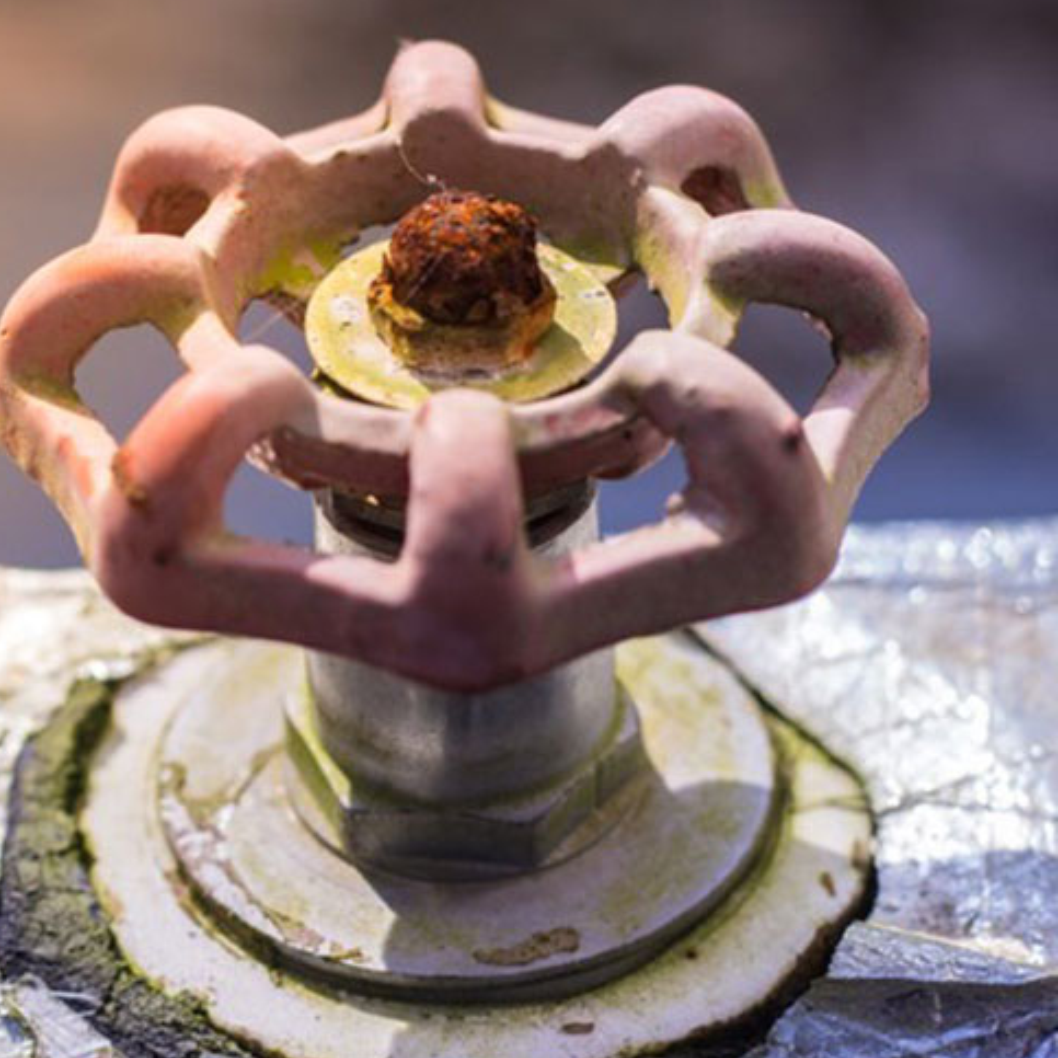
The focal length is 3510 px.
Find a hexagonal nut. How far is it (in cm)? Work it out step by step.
Position in the image: (461, 820)
Edges: (299, 811), (627, 802)
Apparent span = sqrt((627 - 299)^2 + (811 - 802)^2) = 328 px
Real span: about 2.7 cm
Depth = focal length * real span / apparent span = 3510 * 2.7 / 328 = 28.9 cm
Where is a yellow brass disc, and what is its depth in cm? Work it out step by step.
Position in the image: (410, 384)
Edges: (309, 340), (618, 327)
Apparent span = sqrt((618 - 309)^2 + (340 - 327)^2) = 309 px
Real span: about 2.3 cm
Depth = focal length * real span / apparent span = 3510 * 2.3 / 309 = 26.1 cm
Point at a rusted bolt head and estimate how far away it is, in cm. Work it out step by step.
Position in the image: (463, 279)
Edges: (382, 268), (553, 292)
Apparent span = sqrt((553 - 382)^2 + (292 - 268)^2) = 173 px
Real span: about 1.3 cm
Depth = focal length * real span / apparent span = 3510 * 1.3 / 173 = 26.4 cm
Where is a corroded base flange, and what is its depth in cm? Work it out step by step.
Position in the image: (469, 934)
Edges: (95, 881), (857, 901)
Apparent span = sqrt((857 - 95)^2 + (901 - 881)^2) = 762 px
Real span: about 6.2 cm
Depth = focal length * real span / apparent span = 3510 * 6.2 / 762 = 28.6 cm
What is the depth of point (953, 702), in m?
0.31
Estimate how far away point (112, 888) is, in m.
0.30
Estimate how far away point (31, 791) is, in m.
0.31
